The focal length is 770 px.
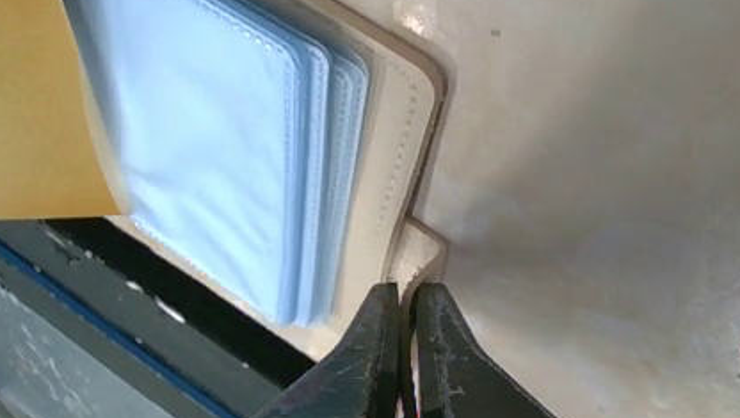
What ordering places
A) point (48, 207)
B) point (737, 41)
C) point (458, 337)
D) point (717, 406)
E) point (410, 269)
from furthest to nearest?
point (48, 207) > point (410, 269) > point (717, 406) > point (458, 337) > point (737, 41)

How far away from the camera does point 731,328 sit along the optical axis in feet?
0.382

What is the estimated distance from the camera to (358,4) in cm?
12.0

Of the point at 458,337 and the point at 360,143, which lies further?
the point at 360,143

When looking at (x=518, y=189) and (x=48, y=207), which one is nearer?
(x=518, y=189)

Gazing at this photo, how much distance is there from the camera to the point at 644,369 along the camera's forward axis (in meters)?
0.138

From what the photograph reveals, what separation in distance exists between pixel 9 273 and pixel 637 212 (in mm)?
344

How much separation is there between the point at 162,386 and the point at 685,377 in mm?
272

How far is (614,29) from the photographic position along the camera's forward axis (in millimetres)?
94

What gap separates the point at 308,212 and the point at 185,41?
0.129ft

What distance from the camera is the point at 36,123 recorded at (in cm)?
16.6

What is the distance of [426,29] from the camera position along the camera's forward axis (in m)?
0.114

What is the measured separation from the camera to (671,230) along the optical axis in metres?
0.111

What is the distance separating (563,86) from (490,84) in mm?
12

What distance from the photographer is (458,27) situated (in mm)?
110

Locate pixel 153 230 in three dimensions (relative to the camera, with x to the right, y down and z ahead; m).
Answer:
(-0.053, 0.005, 0.197)

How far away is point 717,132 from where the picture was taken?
0.094 metres

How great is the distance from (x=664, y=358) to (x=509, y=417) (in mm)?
61

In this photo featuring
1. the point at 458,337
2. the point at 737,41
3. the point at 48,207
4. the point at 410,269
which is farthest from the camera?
the point at 48,207

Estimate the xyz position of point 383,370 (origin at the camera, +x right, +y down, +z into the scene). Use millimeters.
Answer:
(2, 21, 100)

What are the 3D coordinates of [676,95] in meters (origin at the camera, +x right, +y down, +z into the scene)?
(0.039, -0.015, 0.095)

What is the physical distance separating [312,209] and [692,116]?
7.7 centimetres
